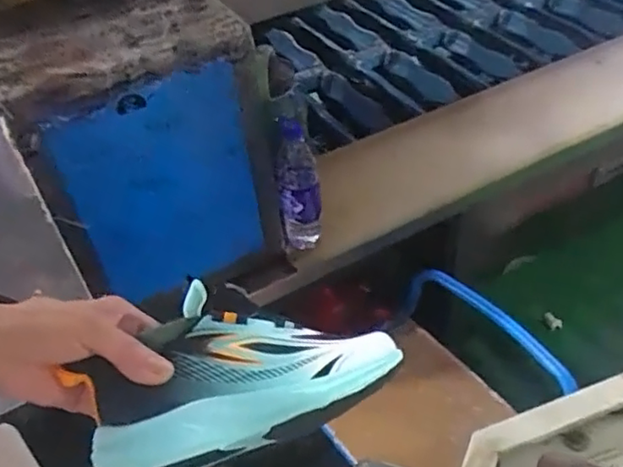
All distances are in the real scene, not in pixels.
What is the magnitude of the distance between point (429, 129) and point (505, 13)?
679mm

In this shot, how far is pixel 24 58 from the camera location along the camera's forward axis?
2.469 feet

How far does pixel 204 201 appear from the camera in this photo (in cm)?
89.1

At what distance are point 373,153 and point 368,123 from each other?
0.268m

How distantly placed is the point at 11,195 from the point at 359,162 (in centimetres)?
113.3

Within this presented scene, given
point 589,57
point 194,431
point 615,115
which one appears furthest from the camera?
point 589,57

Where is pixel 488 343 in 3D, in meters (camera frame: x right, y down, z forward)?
(0.502, 0.314, 1.740)

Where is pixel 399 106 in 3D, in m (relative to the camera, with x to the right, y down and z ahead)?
(0.208, -0.301, 1.454)

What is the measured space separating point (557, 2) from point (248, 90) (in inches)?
48.95

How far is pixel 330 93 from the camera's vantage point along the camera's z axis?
60.07 inches

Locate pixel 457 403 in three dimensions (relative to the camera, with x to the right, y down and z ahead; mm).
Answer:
(247, 286, 1034)

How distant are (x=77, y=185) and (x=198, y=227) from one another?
0.199m

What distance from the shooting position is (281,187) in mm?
974

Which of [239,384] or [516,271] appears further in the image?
[516,271]

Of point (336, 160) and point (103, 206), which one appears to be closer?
point (103, 206)

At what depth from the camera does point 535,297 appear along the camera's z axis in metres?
1.918

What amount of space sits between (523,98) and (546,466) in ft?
3.366

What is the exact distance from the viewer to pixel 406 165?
46.35 inches

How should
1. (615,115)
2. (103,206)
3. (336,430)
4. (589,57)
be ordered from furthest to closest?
1. (589,57)
2. (615,115)
3. (336,430)
4. (103,206)

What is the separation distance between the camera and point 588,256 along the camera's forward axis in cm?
186.1

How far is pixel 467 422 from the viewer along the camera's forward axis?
1010 millimetres

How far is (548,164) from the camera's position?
1.105m
